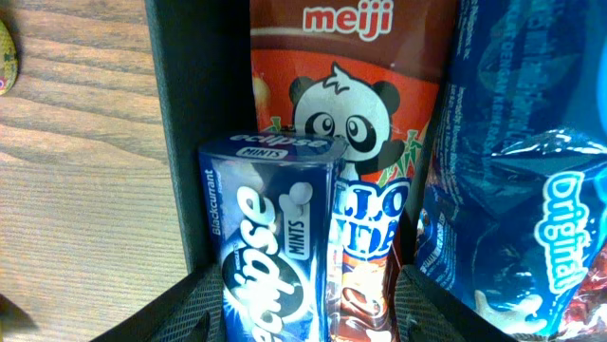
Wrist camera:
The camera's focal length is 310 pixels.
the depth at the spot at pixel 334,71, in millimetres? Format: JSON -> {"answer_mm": 83}
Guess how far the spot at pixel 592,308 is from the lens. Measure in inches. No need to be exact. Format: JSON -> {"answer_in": 5}
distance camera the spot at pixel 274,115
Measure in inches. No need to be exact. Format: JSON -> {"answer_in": 4}
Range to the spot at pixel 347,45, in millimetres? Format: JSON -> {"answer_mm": 80}
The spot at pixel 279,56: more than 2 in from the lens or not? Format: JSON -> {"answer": true}
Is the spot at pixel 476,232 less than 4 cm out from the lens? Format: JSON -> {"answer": false}
